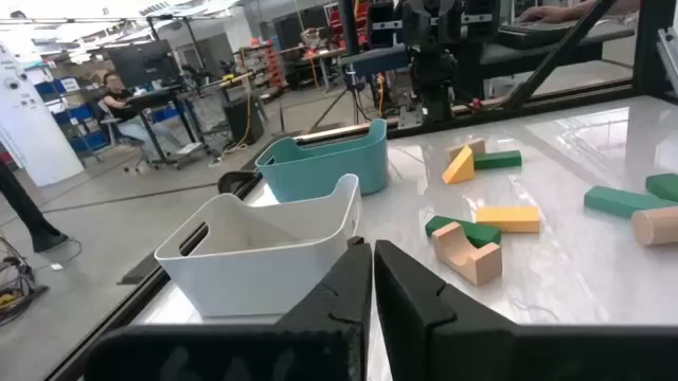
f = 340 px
Suppose a caption reads 'the green bar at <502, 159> appears on the right side of the tan cylinder at <655, 221>'. Is the caption correct?
No.
After swapping the positions of the green bar and the tan cylinder at <655, 221> in an editor, which side of the tan cylinder at <655, 221> is the green bar on, right or left?
Right.
Scanning the photo bottom row first and moving up, which gets encountered later, the green bar or the tan cylinder at <655, 221>?
The green bar.
Is the sign of range_to(the green bar) minus range_to(the tan cylinder at <655, 221>) positive or negative?
Positive.
If your eyes travel down the frame, which of the tan cylinder at <655, 221> or the green bar is the final one they meet?
The tan cylinder.
